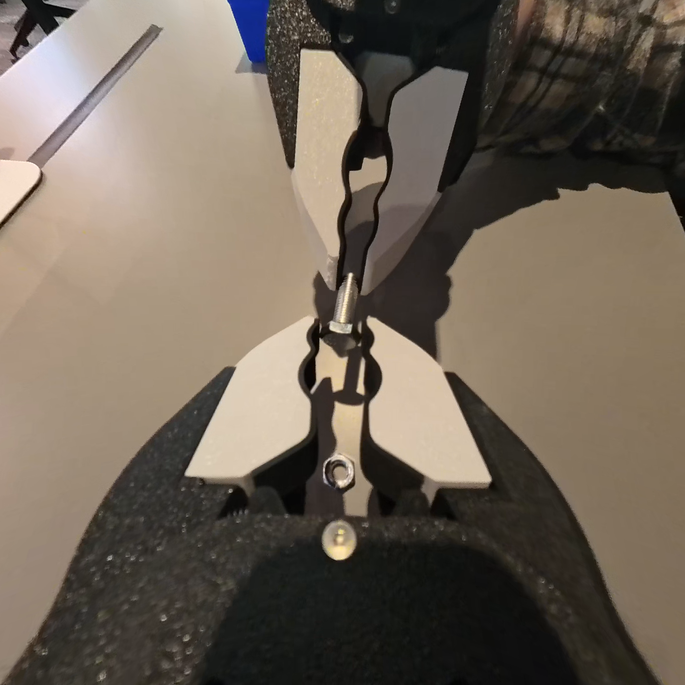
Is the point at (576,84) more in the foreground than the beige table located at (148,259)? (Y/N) Y
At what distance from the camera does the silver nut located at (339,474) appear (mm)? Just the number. 161
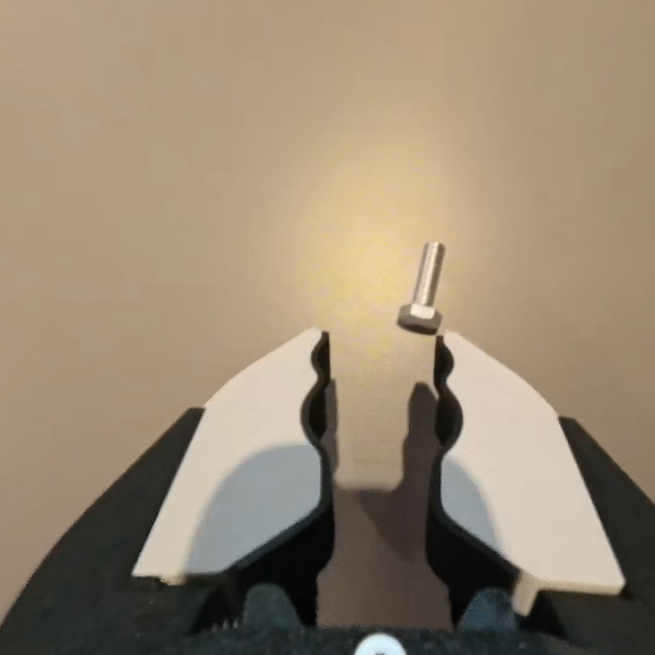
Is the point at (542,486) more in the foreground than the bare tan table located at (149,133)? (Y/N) Y
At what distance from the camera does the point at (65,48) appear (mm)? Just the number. 227
